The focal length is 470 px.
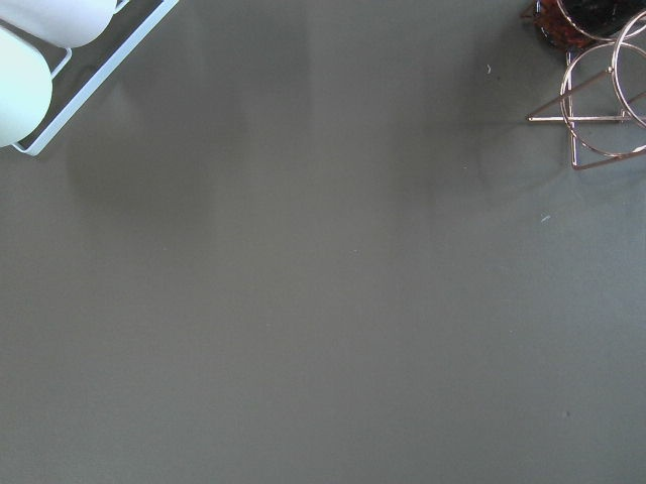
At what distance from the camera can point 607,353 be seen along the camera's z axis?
16.21 inches

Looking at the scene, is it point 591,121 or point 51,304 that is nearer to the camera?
point 51,304

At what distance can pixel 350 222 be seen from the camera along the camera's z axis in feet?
1.309

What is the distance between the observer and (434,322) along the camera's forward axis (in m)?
0.403

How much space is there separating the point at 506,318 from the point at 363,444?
163 millimetres

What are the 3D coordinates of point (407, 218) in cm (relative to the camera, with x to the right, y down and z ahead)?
(7.2, -2.3, 40.2)

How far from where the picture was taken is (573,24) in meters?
0.359

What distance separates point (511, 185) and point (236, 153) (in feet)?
0.779

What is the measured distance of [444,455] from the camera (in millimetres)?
402

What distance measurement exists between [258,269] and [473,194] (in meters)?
0.195

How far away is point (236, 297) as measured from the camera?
0.392 meters

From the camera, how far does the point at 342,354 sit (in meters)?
0.397

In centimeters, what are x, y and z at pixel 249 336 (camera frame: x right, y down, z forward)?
(-6.2, 7.7, 39.3)

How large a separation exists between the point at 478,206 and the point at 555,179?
0.239 ft

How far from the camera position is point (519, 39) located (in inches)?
16.15

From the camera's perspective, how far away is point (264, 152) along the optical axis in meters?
0.395

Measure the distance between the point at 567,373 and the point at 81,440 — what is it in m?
0.415

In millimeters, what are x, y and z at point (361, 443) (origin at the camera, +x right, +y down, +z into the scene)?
(32, 168, 398)

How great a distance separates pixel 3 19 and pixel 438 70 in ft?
1.038

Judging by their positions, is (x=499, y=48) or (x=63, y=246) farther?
(x=499, y=48)
